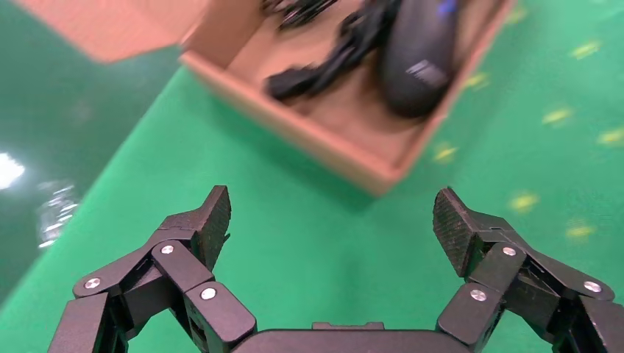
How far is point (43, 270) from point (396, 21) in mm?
329

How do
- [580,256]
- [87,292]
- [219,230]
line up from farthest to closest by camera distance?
1. [580,256]
2. [219,230]
3. [87,292]

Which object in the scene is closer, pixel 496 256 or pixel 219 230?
pixel 496 256

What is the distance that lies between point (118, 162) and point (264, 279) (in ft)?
0.510

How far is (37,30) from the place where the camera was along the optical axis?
1.024 ft

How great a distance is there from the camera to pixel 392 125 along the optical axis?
24.8 centimetres

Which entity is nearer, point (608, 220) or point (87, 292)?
point (87, 292)

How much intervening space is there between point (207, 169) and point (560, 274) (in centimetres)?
22.8

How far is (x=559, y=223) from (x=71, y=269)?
36.5cm

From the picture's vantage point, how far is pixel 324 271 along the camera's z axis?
23.2cm

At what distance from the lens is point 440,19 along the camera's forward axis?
217 millimetres

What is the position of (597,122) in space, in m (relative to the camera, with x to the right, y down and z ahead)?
(0.212, -0.043, 0.236)

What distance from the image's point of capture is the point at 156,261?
0.100 meters

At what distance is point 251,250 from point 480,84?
8.70 inches

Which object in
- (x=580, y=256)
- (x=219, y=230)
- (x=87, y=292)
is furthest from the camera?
(x=580, y=256)

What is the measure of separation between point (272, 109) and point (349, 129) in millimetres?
66

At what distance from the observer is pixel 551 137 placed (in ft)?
0.778

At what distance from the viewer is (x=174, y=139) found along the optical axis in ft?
0.863

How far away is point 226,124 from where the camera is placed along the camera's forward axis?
0.263 m

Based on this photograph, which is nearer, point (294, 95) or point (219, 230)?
point (219, 230)

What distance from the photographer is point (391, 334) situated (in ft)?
0.230

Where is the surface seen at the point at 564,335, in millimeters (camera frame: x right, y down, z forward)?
(73, 45, 92)

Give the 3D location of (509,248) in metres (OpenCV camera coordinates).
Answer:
(0.064, 0.022, 0.104)
